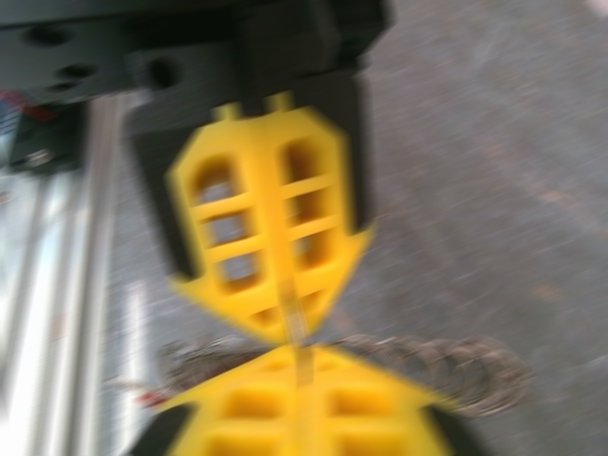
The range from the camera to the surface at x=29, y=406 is 25 centimetres.
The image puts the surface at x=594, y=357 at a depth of 29 centimetres.
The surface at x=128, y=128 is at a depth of 7 centimetres.
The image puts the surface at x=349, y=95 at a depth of 9 centimetres.
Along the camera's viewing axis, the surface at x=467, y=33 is 52 centimetres out.
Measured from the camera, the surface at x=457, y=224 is 35 centimetres away.
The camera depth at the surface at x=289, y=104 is 8 centimetres.
